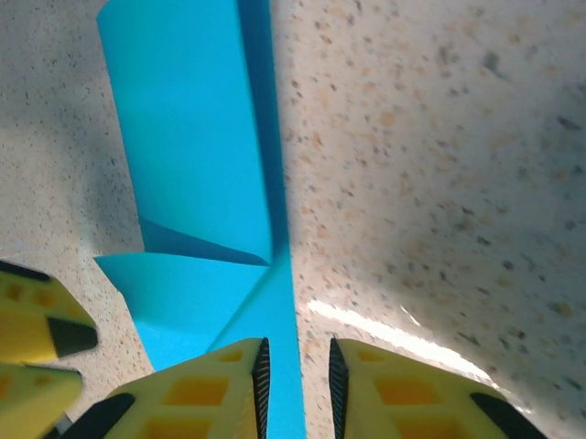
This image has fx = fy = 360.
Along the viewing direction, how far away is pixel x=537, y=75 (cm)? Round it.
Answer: 8
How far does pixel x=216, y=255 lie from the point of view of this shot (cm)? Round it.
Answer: 15
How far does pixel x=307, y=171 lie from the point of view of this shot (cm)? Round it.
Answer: 12
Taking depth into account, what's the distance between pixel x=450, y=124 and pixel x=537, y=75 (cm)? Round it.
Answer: 2
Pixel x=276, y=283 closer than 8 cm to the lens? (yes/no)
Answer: No
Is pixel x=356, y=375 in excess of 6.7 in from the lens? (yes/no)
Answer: No
